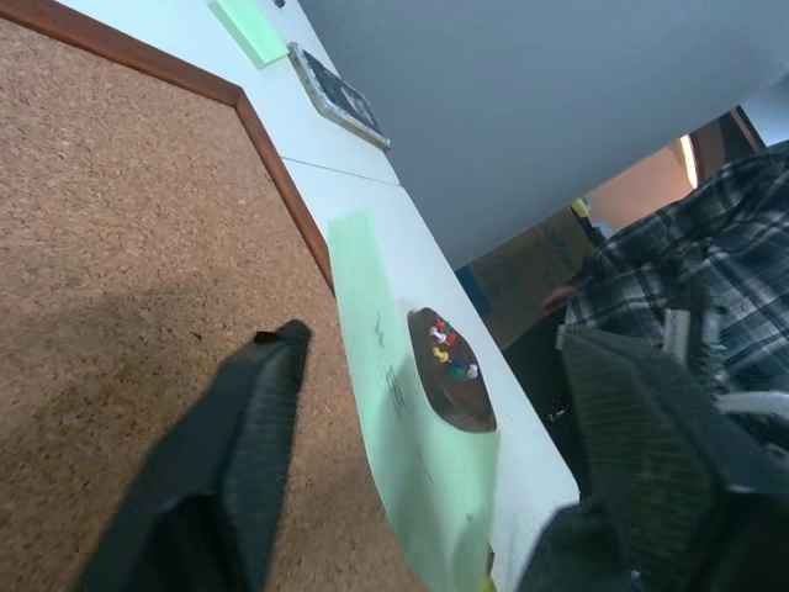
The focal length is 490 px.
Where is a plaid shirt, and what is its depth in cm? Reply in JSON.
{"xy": [704, 273], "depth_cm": 67.2}
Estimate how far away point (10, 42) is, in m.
0.16
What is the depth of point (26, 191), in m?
0.13
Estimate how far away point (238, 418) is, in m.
0.07
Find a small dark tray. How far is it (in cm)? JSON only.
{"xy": [475, 407], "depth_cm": 35.8}
